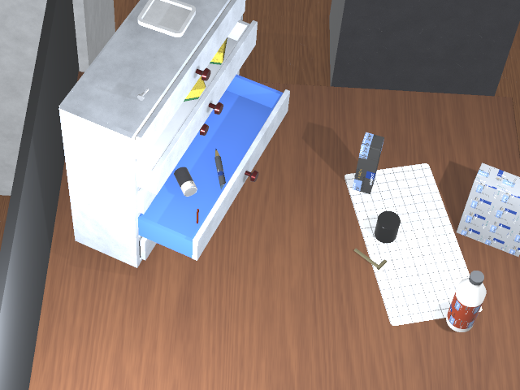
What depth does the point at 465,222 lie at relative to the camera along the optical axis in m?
2.72

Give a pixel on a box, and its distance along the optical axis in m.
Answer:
(368, 162), 2.726 m

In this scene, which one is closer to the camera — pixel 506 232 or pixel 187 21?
pixel 187 21

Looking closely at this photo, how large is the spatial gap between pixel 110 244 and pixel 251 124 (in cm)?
44.7

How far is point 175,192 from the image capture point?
2.65 metres

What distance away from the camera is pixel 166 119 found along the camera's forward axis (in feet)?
7.86

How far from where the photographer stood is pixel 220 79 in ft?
8.31

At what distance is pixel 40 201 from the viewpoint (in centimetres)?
247.8

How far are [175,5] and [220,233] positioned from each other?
0.55 metres

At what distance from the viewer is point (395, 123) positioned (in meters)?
2.95

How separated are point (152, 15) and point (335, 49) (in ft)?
5.57

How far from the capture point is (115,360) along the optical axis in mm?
2519

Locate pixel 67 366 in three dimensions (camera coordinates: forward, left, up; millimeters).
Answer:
(2503, 409, -366)

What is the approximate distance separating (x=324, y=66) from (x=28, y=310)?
2.14 meters

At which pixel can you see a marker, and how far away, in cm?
(219, 169), 268.4 cm

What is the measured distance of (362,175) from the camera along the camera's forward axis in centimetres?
276.7

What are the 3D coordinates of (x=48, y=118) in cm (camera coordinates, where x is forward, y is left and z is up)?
(252.6, 45.5, 16.5)

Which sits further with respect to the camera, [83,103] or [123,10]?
[123,10]

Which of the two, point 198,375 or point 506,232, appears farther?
point 506,232
